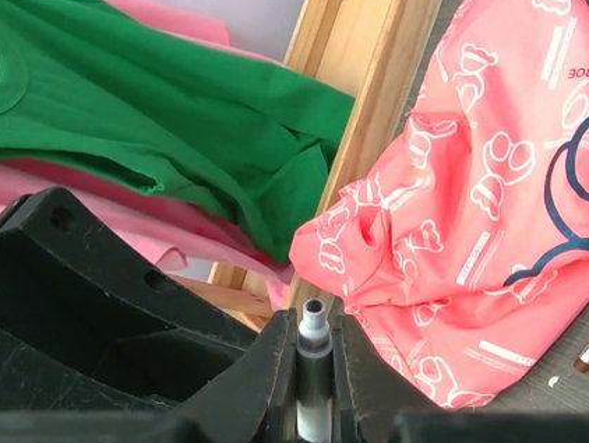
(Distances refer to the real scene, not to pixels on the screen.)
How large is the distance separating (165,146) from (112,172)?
75mm

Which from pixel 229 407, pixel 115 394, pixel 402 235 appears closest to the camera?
pixel 229 407

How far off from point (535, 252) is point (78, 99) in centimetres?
40.6

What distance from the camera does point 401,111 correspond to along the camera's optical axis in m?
0.591

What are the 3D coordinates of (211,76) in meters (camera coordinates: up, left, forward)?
(0.157, 0.089, 0.613)

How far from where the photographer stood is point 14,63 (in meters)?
0.491

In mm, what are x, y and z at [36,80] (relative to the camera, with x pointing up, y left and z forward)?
(122, 223, 495)

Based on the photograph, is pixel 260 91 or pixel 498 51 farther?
pixel 260 91

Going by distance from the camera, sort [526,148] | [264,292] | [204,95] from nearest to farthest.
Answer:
1. [526,148]
2. [204,95]
3. [264,292]

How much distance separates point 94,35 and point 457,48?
361 mm

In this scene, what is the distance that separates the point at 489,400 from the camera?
1.250ft

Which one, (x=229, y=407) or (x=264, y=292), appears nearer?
(x=229, y=407)

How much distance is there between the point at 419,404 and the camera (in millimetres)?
81

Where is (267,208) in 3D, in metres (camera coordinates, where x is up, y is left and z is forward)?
(0.013, 0.030, 0.630)

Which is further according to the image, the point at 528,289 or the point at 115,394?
the point at 528,289

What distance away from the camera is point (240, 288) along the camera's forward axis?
2.561 feet

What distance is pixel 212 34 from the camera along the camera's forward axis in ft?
2.357

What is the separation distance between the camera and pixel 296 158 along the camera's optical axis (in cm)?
65.0

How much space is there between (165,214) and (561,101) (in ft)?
1.185

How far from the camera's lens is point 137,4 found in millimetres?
688

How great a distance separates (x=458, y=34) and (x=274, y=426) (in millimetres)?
457

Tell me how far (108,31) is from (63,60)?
0.191 feet

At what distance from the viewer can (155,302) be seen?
16.5cm
